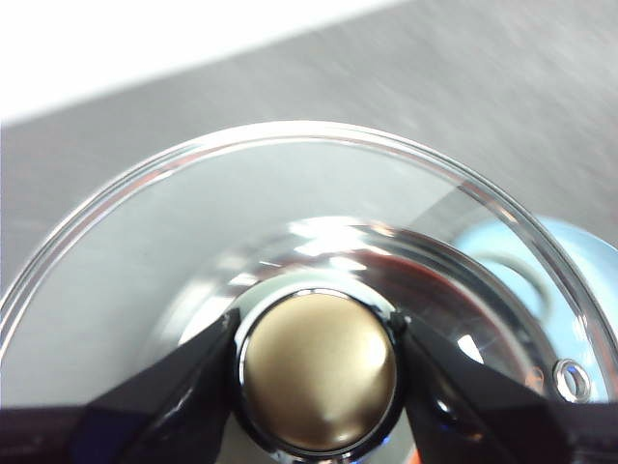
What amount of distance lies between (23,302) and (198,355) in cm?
9.5

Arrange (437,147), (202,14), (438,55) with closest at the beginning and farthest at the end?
1. (437,147)
2. (202,14)
3. (438,55)

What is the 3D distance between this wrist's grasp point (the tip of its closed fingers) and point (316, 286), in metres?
0.022

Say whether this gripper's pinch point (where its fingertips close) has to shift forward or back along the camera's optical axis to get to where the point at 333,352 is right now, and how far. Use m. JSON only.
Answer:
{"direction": "back", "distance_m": 0.030}

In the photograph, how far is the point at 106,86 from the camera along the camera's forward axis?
2.026 ft

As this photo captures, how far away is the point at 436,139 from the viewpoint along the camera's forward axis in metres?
0.574

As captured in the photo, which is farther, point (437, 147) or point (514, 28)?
point (514, 28)

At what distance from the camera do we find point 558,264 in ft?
0.559

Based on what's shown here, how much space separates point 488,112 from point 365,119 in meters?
0.170

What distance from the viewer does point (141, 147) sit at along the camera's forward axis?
56.4 cm

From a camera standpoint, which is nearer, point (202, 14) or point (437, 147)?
point (437, 147)

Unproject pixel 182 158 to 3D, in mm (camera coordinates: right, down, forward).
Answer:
(-58, -32, 189)

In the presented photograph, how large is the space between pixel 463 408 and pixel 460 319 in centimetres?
9.5

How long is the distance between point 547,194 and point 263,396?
0.510m

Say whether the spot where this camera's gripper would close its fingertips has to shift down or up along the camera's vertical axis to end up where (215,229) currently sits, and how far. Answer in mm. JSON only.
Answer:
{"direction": "up", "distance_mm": 30}

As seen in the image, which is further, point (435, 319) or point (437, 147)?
point (437, 147)

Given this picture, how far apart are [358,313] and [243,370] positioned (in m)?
0.031

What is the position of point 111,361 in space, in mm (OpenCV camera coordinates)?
(-179, 112, 386)

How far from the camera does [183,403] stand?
0.277ft

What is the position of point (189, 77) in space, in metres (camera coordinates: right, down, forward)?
(-0.186, -0.228, 0.649)

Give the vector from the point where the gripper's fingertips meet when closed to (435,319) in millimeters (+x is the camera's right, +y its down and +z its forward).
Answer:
(47, 7, 40)

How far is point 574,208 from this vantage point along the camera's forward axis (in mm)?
503

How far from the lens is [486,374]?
8.9 cm

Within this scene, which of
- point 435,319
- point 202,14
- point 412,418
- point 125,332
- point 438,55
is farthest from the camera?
point 438,55

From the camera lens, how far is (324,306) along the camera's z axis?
4.31 inches

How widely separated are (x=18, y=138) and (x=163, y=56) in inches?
8.71

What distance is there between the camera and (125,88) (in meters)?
0.633
